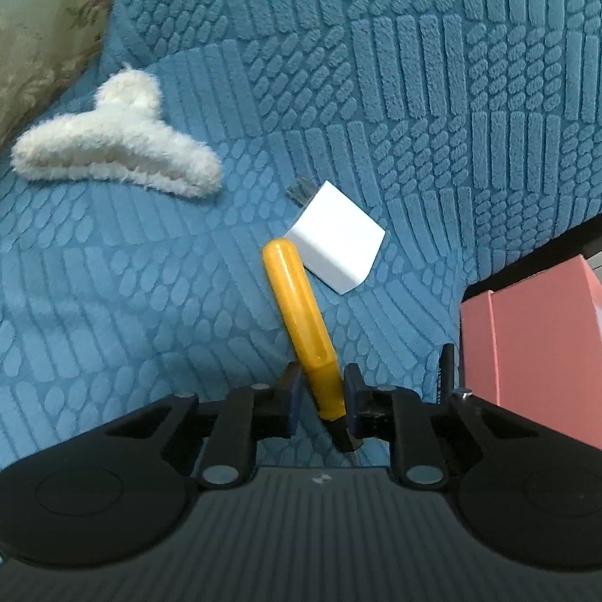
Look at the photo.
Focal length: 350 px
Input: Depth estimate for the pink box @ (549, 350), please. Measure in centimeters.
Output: 21.1 centimeters
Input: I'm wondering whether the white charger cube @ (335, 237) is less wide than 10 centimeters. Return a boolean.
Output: True
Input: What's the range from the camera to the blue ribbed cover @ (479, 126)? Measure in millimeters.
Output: 173 millimeters
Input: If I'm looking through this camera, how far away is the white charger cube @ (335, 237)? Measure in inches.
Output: 7.7 inches
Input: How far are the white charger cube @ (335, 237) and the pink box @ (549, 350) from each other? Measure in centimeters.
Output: 17.2 centimeters
